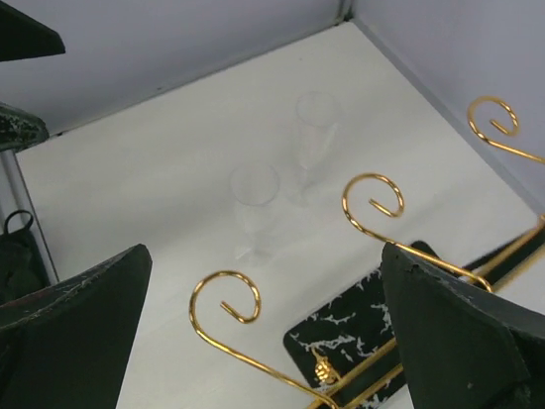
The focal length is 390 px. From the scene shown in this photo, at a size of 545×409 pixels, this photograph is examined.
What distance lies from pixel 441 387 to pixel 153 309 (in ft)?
1.654

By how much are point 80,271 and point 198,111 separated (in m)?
0.334

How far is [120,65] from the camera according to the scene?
68.8 cm

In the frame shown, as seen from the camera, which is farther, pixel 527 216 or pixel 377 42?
pixel 377 42

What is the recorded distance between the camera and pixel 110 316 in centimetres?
11.2

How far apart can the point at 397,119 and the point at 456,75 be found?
12.9cm

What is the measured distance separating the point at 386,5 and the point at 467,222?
45.8 cm

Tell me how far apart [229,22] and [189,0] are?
0.099 m

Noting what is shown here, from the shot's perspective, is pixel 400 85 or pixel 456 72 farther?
pixel 400 85

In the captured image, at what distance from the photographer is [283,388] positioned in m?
0.506

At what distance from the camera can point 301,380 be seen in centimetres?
51.1

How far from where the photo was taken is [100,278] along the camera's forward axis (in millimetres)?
106

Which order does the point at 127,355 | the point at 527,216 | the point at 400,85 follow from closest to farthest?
1. the point at 127,355
2. the point at 527,216
3. the point at 400,85

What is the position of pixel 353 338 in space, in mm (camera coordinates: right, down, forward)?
(108, 179, 520)

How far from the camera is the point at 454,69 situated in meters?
0.692

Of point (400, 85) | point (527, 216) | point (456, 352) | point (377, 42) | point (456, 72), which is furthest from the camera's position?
point (377, 42)

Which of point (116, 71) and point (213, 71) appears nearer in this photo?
point (116, 71)

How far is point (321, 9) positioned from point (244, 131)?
36.4cm

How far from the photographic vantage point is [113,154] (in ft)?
2.152

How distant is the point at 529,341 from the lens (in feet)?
0.215

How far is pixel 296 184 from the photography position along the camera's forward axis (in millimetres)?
642

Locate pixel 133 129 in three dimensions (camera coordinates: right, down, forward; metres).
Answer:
(-0.245, -0.132, 0.682)

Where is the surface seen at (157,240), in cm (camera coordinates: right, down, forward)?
(-17.5, 5.4, 59.1)
